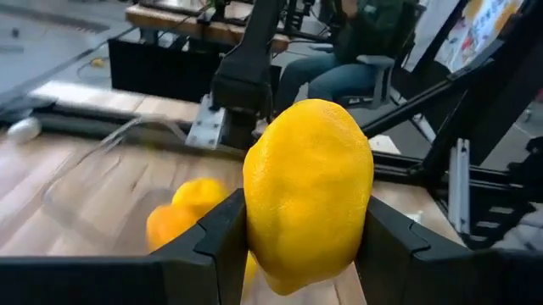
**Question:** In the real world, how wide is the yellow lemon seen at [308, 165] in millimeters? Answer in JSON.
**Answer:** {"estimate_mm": 39}

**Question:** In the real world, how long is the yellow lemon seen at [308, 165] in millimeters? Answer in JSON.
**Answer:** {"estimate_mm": 60}

